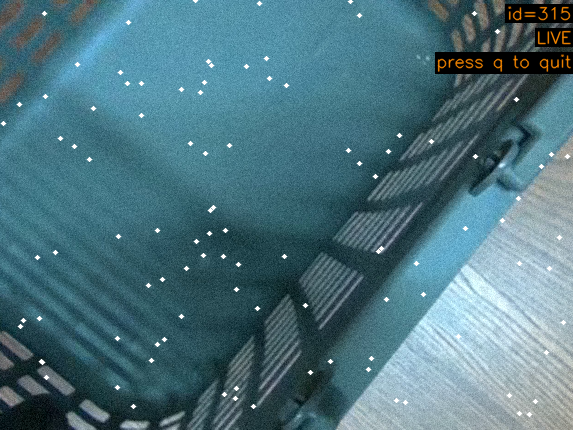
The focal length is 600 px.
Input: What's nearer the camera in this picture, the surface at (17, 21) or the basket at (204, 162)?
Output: the surface at (17, 21)
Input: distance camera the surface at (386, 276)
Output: 7.4 in
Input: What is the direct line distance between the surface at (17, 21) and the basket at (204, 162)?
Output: 5.8 in
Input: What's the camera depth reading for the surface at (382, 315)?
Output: 7.2 in
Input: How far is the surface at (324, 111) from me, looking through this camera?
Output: 17.7 in
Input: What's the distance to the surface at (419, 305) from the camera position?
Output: 7.2 in
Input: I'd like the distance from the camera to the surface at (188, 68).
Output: 18.0 in
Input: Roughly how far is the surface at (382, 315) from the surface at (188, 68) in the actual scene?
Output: 12.8 in
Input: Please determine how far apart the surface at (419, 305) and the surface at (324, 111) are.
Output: 11.4 in
